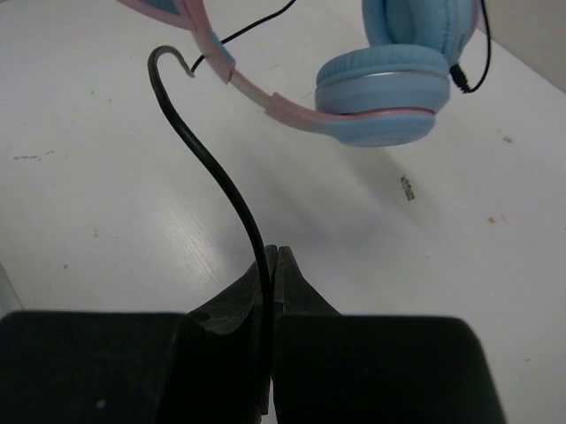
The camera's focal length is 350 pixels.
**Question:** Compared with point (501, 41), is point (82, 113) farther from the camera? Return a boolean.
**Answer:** false

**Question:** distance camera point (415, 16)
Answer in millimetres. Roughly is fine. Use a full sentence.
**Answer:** From where the picture was taken, point (415, 16) is about 218 millimetres away.

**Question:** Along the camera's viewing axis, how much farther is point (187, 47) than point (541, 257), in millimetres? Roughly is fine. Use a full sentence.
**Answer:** Seen from the camera, point (187, 47) lies further off than point (541, 257) by about 89 millimetres.

